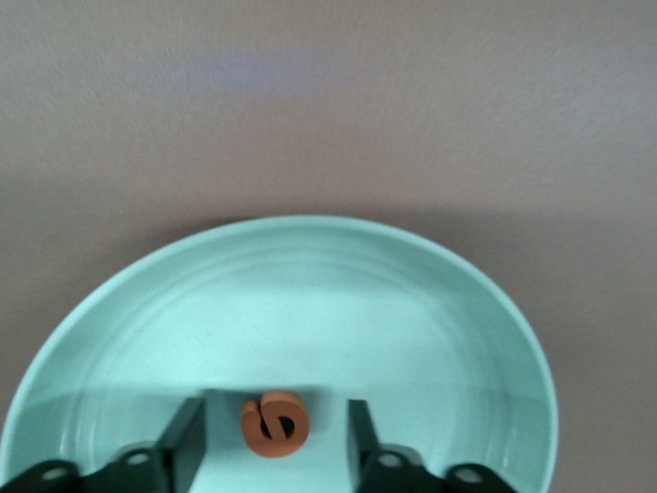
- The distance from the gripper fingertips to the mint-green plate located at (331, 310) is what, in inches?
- around 1.9 inches
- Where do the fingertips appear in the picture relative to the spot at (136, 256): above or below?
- below
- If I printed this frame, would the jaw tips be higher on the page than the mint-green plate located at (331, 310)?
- no
